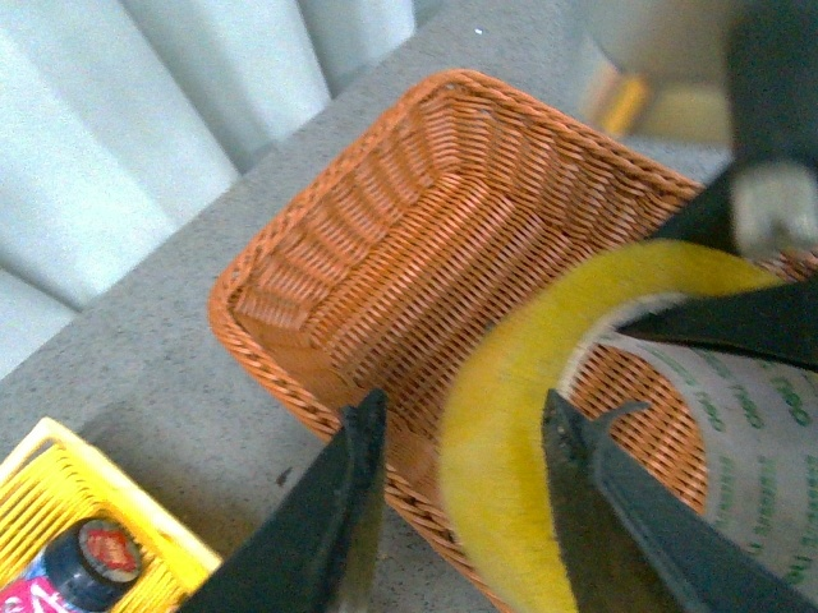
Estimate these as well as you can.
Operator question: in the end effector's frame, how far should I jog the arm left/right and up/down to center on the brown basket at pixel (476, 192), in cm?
3.9 right, 4.1 down
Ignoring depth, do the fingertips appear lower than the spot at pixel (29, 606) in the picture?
no
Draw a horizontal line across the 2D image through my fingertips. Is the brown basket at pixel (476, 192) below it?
no
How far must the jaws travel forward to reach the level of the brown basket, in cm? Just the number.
28.4
